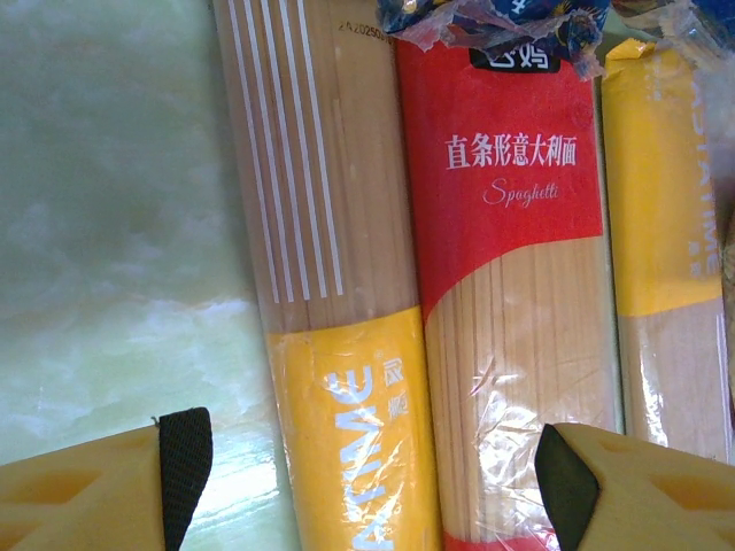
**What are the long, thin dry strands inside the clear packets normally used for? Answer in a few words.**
Cooking pasta meals

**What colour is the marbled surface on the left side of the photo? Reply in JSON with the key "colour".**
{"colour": "light green"}

**i need the depth for the yellow bag seen at column 345, row 344
Give it in inches.**
The camera is 6.1in from the yellow bag seen at column 345, row 344.

**For this image, determine the depth of the red bag seen at column 517, row 287. Give it in inches.**
The depth is 6.7in.

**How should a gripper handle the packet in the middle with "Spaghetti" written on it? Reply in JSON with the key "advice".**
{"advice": "Grip it gently around the middle and avoid bending it, as the dry strands can snap."}

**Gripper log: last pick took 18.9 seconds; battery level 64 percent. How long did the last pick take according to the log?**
The last pick took 18.9 seconds.

